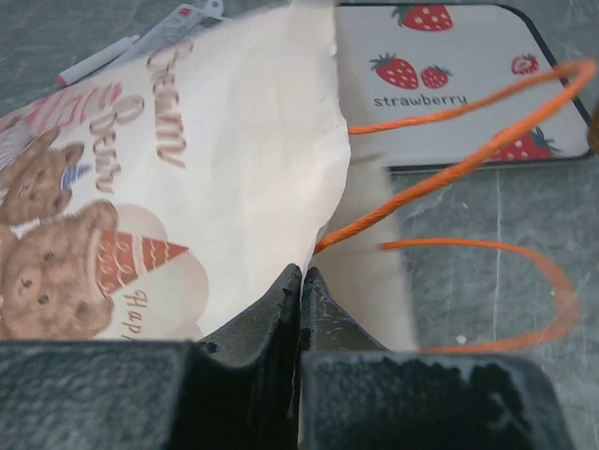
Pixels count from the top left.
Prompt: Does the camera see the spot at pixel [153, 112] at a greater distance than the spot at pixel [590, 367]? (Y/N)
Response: N.

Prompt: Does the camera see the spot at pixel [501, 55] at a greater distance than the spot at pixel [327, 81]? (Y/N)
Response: Y.

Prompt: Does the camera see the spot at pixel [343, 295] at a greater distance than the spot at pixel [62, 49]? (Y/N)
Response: N.

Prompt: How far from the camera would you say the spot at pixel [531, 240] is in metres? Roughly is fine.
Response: 0.36 metres.

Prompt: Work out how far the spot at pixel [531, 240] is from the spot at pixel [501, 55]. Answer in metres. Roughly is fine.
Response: 0.26 metres.

